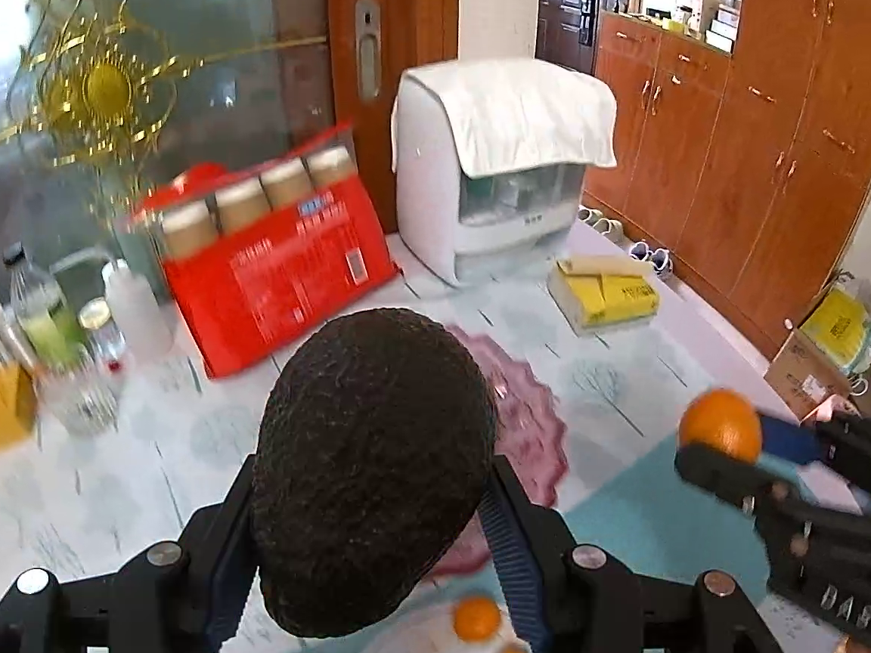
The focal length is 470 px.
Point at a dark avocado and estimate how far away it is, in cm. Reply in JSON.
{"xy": [374, 451], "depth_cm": 8.9}
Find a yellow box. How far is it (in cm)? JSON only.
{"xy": [593, 301], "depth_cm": 54.3}
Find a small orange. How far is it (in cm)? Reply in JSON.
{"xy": [719, 417], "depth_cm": 14.1}
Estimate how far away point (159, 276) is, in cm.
62.5
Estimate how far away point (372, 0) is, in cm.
48.8
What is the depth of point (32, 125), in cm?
42.0
